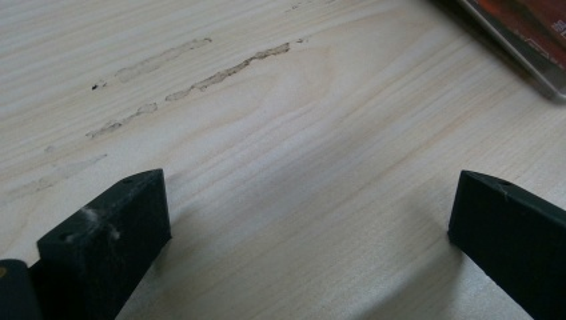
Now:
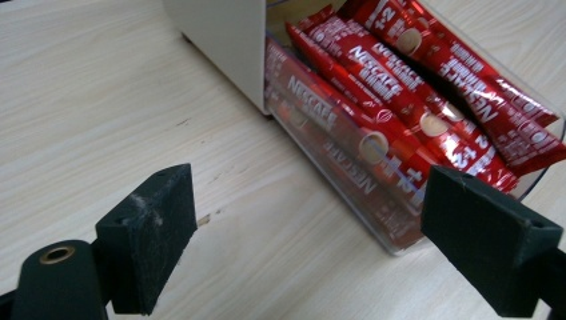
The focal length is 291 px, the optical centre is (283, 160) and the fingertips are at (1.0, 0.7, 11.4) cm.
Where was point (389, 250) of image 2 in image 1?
[555, 96]
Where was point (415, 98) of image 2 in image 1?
out of view
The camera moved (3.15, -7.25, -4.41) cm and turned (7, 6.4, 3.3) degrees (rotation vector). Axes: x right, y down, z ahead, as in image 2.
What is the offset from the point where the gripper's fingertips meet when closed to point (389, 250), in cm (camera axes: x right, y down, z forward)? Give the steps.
Match in image 1: (555, 96)
Lens distortion: small
Without the rotation = (555, 96) rotated by (-7, -6.4, -3.3) degrees = (492, 124)
Parallax in y = 124 − 250 = -126 px
Pixels from centre = 124 − 160 = -36 px
Depth = (focal length × move down − pixels from centre × move ahead) / parallax = (291 × (-7.25) − (-36) × (-4.41)) / (-126) = (-2109.75 − 158.76) / (-126) = -2268.51 / (-126) = 18.0 cm
Right of the camera = (x − centre x) × depth / focal length = (389 − 283) × 18.0 / 291 = 6.6 cm
Down from the camera = (y − centre y) × depth / focal length = (250 − 160) × 18.0 / 291 = 5.6 cm
Offset = (right, down, depth) − fingertips = (6.6, 5.6, 18.0) − (1.0, 0.7, 11.4) = (5.6, 4.9, 6.6) cm
If I closed now, would that point be between the fingertips? no
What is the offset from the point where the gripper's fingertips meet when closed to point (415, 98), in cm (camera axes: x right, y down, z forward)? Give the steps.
Match in image 1: out of view, so can't triangulate
Estimated depth ≈ 16.2 cm
Right of the camera = (x − centre x) × depth / focal length = (415 − 283) × 16.2 / 291 = 7.3 cm
Down from the camera = (y − centre y) × depth / focal length = (98 − 160) × 16.2 / 291 = -3.5 cm
Offset = (right, down, depth) − fingertips = (7.3, -3.5, 16.2) − (1.0, 0.7, 11.4) = (6.3, -4.2, 4.8) cm
If I closed now, would that point be between the fingertips? no
